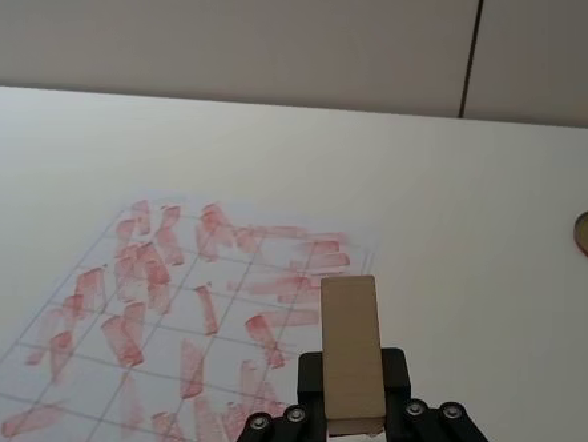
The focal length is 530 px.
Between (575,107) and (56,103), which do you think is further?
(56,103)

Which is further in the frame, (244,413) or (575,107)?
(575,107)

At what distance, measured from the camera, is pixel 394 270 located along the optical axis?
35.6cm

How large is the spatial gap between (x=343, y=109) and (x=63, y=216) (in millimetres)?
273

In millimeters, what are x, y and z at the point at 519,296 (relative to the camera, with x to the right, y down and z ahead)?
(150, 50, 335)

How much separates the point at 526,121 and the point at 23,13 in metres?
0.49

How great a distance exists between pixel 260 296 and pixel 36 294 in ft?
0.48

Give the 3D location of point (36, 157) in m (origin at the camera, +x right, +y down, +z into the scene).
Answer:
(-0.222, -0.055, 0.473)

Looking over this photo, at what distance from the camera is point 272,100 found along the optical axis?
21.01 inches

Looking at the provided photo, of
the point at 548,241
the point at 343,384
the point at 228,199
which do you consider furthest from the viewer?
the point at 228,199

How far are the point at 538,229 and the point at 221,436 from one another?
0.871 feet

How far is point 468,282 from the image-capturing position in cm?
34.6

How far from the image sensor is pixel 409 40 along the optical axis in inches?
18.30

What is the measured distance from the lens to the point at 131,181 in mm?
442

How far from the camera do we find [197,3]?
18.99 inches

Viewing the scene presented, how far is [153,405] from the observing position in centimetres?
29.5

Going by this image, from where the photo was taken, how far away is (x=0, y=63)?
0.57 metres

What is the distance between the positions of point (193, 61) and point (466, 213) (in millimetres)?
302

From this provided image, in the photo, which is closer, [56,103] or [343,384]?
[343,384]

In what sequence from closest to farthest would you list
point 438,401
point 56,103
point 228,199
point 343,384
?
1. point 343,384
2. point 438,401
3. point 228,199
4. point 56,103

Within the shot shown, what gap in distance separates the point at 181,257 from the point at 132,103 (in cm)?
23.6

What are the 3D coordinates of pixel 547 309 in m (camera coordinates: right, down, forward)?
(0.164, 0.057, 0.326)

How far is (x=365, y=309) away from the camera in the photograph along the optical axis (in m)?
0.16
